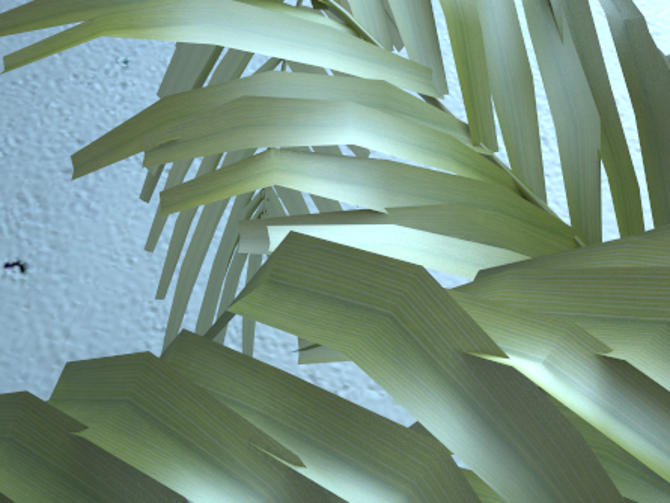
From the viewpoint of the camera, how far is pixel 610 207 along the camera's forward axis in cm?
109

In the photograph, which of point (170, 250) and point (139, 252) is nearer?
point (170, 250)

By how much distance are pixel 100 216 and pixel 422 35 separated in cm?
70

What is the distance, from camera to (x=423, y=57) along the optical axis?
1.13 ft

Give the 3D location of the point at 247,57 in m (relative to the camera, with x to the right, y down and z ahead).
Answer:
(-0.04, -0.10, 0.68)

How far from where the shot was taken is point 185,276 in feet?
2.53

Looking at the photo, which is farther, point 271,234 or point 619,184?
point 619,184

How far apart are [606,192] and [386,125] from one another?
0.80 meters

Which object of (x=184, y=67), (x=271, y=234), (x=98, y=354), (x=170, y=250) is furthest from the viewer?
(x=98, y=354)

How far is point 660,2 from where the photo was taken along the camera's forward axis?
50.0 inches

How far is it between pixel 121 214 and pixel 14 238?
79mm

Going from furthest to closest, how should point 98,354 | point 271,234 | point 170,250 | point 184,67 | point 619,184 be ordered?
point 98,354 → point 170,250 → point 184,67 → point 619,184 → point 271,234

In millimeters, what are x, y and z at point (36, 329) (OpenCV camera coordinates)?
(-205, 53, 952)

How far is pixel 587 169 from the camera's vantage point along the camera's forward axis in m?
0.34

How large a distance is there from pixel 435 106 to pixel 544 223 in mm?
41

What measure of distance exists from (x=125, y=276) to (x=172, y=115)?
671 millimetres

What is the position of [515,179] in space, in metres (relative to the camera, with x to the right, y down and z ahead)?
(0.05, -0.02, 0.34)

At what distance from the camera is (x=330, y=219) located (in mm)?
321

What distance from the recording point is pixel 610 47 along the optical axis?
1218 mm

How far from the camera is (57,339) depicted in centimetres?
95

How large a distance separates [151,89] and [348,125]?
811 mm

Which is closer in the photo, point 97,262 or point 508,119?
point 508,119

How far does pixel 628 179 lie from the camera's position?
345 mm
